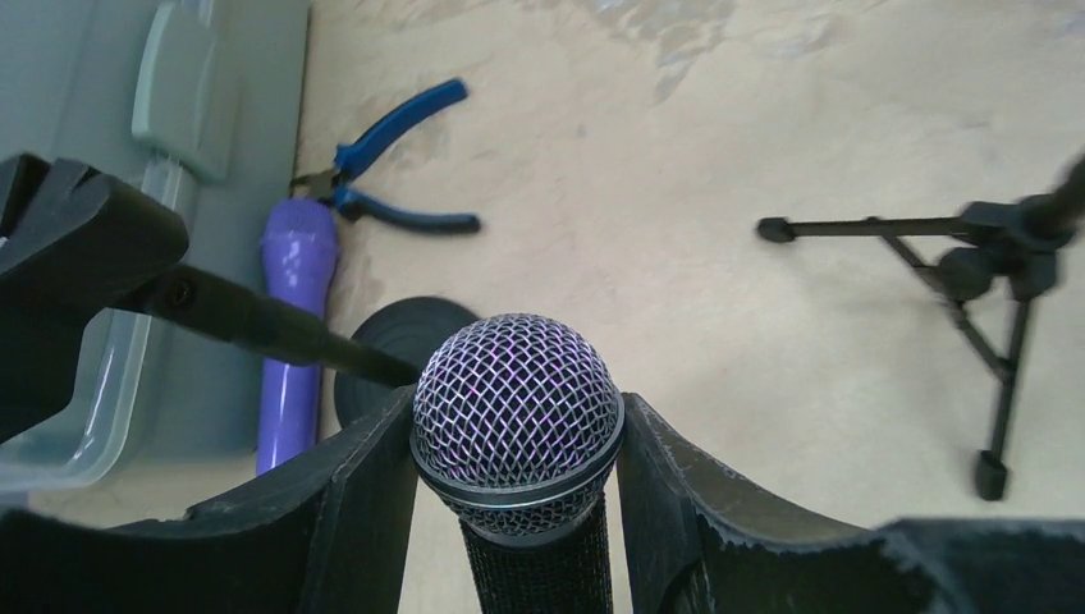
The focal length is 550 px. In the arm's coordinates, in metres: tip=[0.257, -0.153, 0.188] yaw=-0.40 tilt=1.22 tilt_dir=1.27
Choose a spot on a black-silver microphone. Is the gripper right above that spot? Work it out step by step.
Black-silver microphone: pixel (518, 403)
Where the gripper would land: (522, 400)
Offset right in the image ≈ 0.008 m
Offset up in the image ≈ -0.006 m
Image right, in the arm's axes = (cos(yaw), sin(yaw)) = (cos(-0.40), sin(-0.40)) = (0.921, -0.389)
Image up, in the arm's axes = (-sin(yaw), cos(yaw)) = (0.389, 0.921)
Move = offset right * image right + offset up * image up = 0.008 * (0.921, -0.389) + (-0.006) * (0.389, 0.921) = (0.005, -0.009) m
Goal = tip + move = (0.257, -0.153) + (0.005, -0.009) = (0.262, -0.162) m
Distance to move = sqrt(0.005^2 + (-0.009)^2) = 0.010 m
Lined up (within 0.02 m)? 0.010 < 0.02, so yes
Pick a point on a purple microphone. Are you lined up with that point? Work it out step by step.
Purple microphone: pixel (291, 407)
Where the gripper would land: (522, 400)
Offset right in the image ≈ -0.192 m
Offset up in the image ≈ 0.032 m
Image right, in the arm's axes = (cos(yaw), sin(yaw)) = (cos(-0.40), sin(-0.40)) = (0.921, -0.389)
Image up, in the arm's axes = (-sin(yaw), cos(yaw)) = (0.389, 0.921)
Move = offset right * image right + offset up * image up = -0.192 * (0.921, -0.389) + 0.032 * (0.389, 0.921) = (-0.164, 0.104) m
Goal = tip + move = (0.257, -0.153) + (-0.164, 0.104) = (0.093, -0.049) m
Distance to move = sqrt((-0.164)^2 + 0.104^2) = 0.194 m
Lined up (within 0.02 m)? 0.194 >= 0.02, so no
